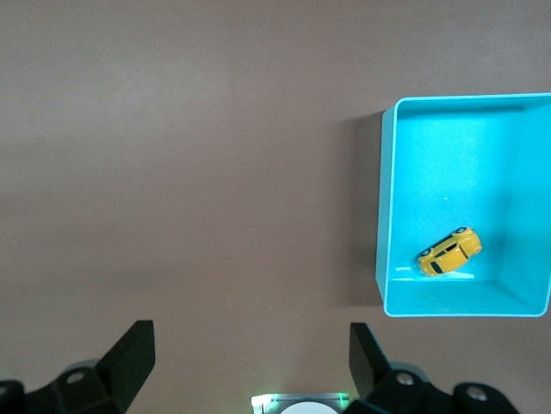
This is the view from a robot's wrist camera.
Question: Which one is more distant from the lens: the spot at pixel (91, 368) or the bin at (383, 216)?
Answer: The bin at (383, 216) is more distant.

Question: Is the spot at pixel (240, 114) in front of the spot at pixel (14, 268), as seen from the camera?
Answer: yes

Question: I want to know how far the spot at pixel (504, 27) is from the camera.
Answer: Around 19.5 inches.

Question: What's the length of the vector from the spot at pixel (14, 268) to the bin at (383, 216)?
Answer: About 27.0 inches apart.

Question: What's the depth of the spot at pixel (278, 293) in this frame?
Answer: Somewhere near 24.3 inches.

